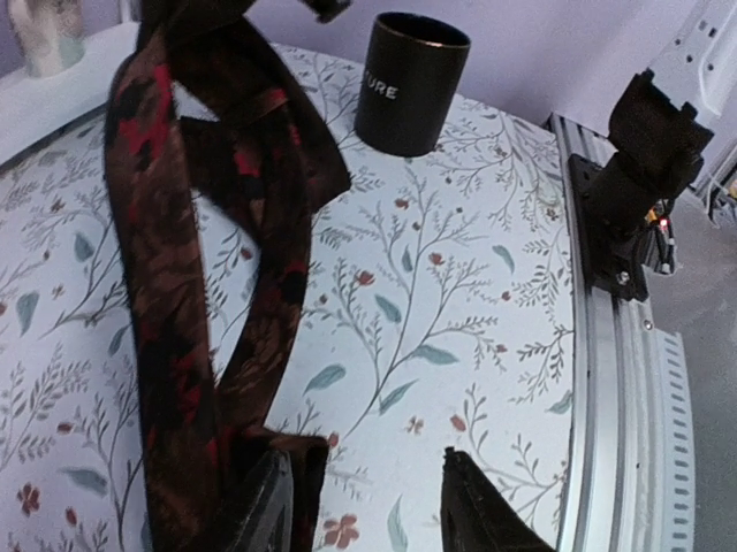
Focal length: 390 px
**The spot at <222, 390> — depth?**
Close to 7.5 inches.

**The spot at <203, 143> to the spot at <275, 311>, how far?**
I get 7.0 inches.

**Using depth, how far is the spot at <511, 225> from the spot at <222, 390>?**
Somewhere around 10.0 inches.

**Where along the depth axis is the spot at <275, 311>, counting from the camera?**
Somewhere near 8.6 inches.

